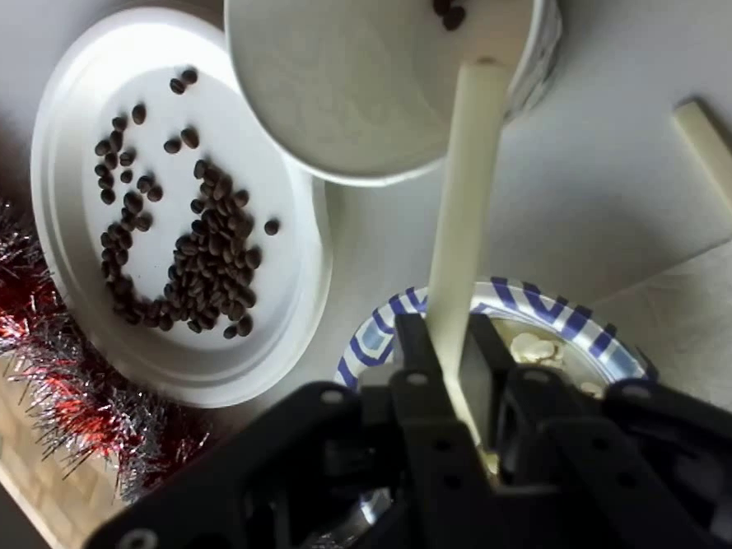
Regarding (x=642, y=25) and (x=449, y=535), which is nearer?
(x=449, y=535)

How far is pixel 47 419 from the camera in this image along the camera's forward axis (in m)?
0.41

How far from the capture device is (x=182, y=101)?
1.122 ft

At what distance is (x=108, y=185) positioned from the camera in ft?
1.25

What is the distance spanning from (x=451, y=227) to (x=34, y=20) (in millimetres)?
362

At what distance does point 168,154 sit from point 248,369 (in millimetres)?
137

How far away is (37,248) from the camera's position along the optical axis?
41.3 cm

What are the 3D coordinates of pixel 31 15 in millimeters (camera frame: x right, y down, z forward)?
(-217, -169, 386)

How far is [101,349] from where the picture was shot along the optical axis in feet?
1.29

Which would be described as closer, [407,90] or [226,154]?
[407,90]

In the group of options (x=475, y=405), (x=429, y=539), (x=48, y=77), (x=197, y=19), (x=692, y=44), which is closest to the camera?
(x=429, y=539)

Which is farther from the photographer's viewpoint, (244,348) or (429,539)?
(244,348)

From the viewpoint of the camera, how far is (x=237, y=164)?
0.33 metres

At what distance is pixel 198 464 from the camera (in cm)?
10.0

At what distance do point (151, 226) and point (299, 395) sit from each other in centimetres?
28.6

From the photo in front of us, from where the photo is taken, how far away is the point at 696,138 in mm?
228

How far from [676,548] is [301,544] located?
65 mm

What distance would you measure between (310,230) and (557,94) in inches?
4.94

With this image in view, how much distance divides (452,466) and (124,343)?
13.57 inches

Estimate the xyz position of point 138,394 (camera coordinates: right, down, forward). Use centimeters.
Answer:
(-14.5, 7.7, 37.8)

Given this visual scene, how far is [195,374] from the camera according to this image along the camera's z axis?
0.37m

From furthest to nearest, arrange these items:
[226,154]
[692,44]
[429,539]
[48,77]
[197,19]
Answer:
[48,77] → [226,154] → [197,19] → [692,44] → [429,539]

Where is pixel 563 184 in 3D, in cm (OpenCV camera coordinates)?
(8.2, -3.7, 25.6)
